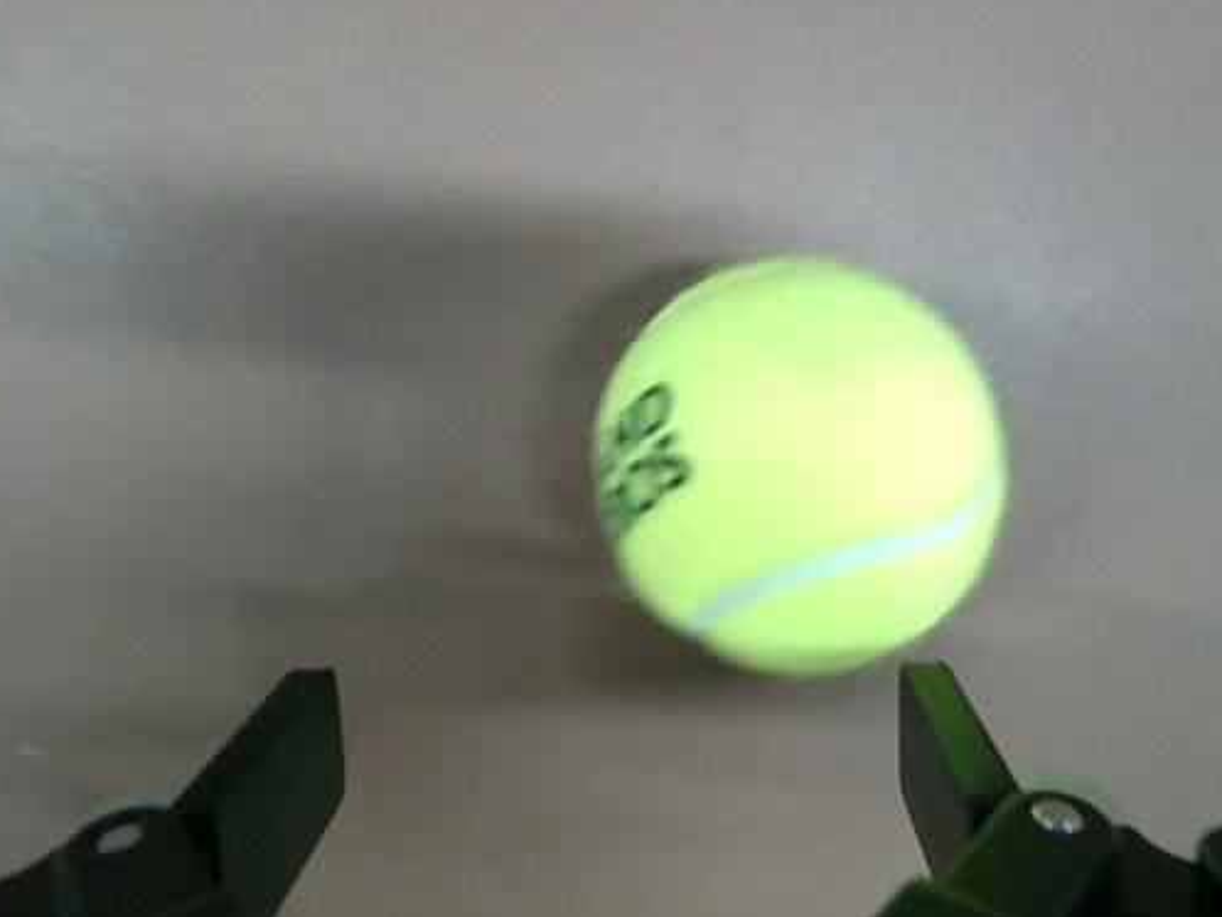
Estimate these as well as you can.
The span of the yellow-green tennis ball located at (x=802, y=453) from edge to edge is 0.064 m.
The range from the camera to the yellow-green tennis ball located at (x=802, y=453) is 0.135 m.
